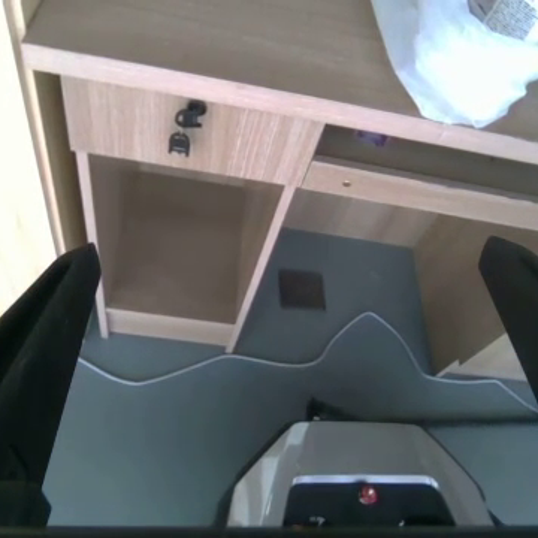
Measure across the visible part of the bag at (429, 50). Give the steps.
True span ≈ 18.0 cm
Edge pixels: (378, 27), (523, 95)
Apparent span = √((523 - 378)² + (95 - 27)²) = 160 px
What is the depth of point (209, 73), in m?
0.506
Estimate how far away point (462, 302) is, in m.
1.096
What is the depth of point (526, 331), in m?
0.113
